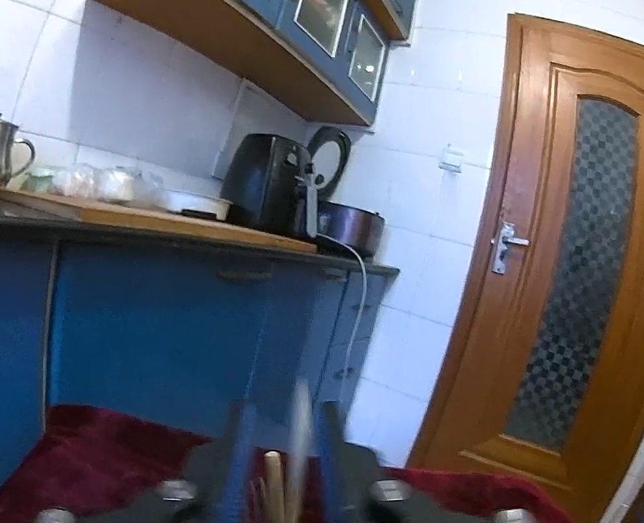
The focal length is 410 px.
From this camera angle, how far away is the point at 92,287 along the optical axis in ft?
1.480

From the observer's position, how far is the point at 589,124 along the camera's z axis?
1.198 metres

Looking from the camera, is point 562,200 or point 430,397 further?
point 430,397

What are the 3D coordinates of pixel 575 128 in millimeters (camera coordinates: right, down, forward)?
(928, -506, 1216)

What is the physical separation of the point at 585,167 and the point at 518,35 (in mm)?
593

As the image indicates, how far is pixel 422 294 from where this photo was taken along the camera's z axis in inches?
57.41

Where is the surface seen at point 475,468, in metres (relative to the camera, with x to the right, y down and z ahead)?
(0.585, 0.744, 1.283)

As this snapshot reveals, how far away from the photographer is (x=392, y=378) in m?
1.482

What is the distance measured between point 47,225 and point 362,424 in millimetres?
1418

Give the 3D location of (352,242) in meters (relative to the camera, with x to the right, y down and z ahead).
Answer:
(0.101, -0.062, 1.343)

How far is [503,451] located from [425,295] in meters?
0.651

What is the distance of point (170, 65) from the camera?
1.018m

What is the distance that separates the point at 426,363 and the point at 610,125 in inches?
45.68

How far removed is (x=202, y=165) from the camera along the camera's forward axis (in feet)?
4.043

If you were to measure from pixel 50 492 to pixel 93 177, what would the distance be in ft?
2.166

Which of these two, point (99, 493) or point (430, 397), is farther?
point (430, 397)

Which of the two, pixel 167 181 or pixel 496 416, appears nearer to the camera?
pixel 167 181

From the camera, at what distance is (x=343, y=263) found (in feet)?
3.471

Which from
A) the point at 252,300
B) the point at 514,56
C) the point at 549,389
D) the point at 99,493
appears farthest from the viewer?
the point at 514,56

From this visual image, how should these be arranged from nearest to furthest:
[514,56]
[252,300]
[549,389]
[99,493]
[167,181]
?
1. [99,493]
2. [252,300]
3. [167,181]
4. [549,389]
5. [514,56]

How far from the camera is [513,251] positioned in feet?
4.266

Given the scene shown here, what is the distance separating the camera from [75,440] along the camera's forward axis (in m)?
0.297

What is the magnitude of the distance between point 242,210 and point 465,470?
1.198 m
